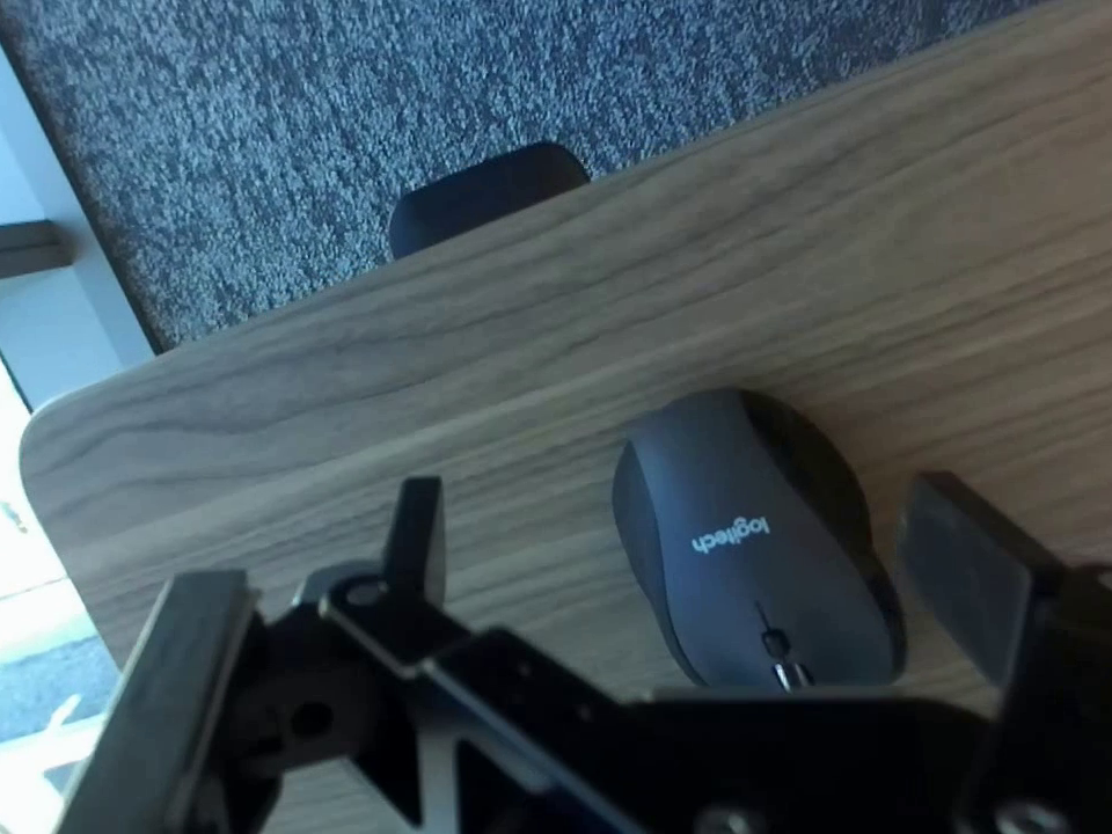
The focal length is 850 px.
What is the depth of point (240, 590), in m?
0.11
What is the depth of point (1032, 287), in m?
0.23
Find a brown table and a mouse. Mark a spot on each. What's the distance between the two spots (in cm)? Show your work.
Brown table: at (1059, 266), depth ≈ 22.7 cm
Mouse: at (734, 556), depth ≈ 22.6 cm
Difference in the image plane ≈ 11.6 cm
Depth difference = 22.7 - 22.6 = 0.1 cm
Total distance = √(difference in the image plane² + depth difference²) = √(11.6² + 0.1²) = 11.6 cm
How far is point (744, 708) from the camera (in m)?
0.09
